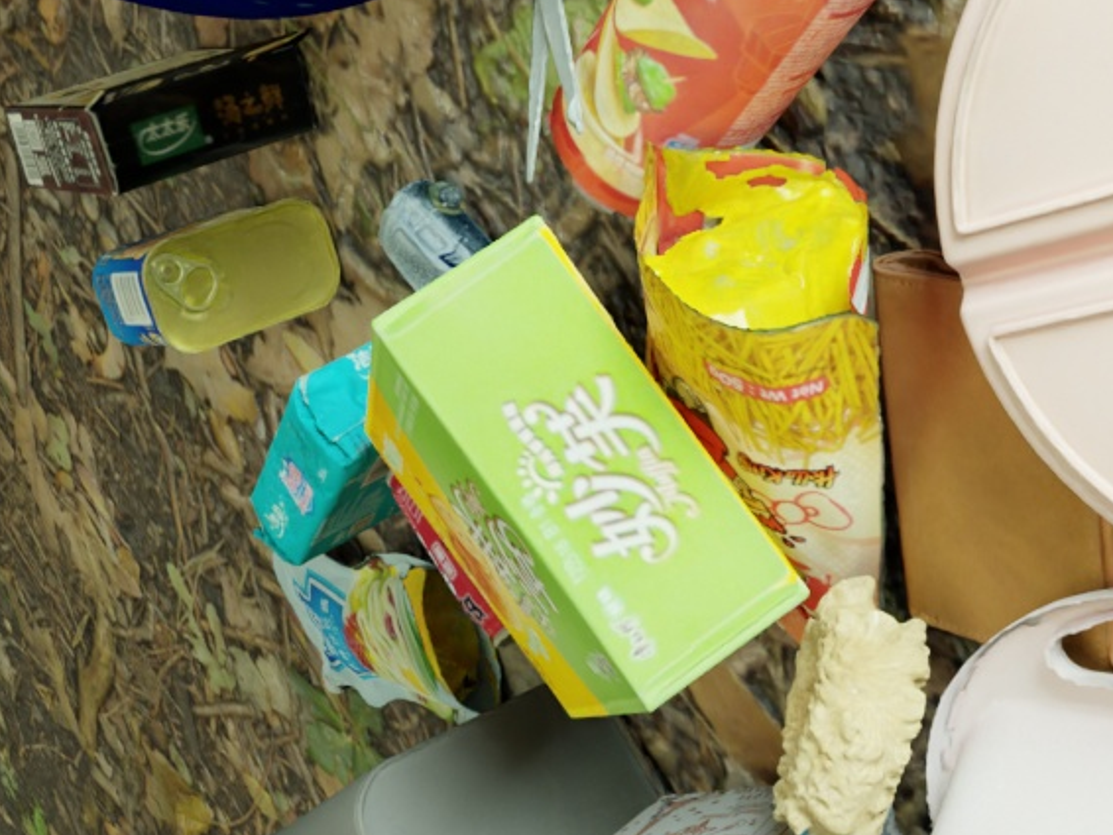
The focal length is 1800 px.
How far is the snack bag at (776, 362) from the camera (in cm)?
63.5
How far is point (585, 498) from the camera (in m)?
0.643
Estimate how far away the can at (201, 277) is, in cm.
91.4
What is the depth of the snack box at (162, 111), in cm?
86.5
